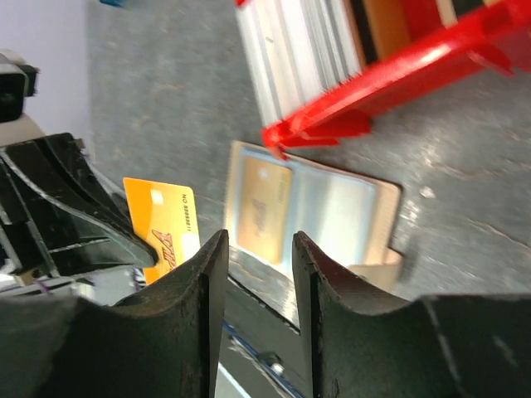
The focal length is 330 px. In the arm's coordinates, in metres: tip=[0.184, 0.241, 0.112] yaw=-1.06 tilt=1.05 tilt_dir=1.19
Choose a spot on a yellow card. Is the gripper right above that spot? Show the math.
Yellow card: at (161, 207)
Spot straight below the gripper: (368, 211)
Error right in the image: about -0.078 m
Error up in the image: about 0.007 m
Image right, in the arm's axes = (cos(yaw), sin(yaw)) = (cos(-1.06), sin(-1.06)) = (0.489, -0.872)
Image up, in the arm's axes = (-sin(yaw), cos(yaw)) = (0.872, 0.489)
Move = error right * image right + error up * image up = -0.078 * (0.489, -0.872) + 0.007 * (0.872, 0.489) = (-0.032, 0.071) m
Target = tip + move = (0.184, 0.241) + (-0.032, 0.071) = (0.152, 0.312) m
Distance to move = sqrt((-0.032)^2 + 0.071^2) = 0.078 m
Lined up (within 0.02 m)? 0.078 >= 0.02, so no
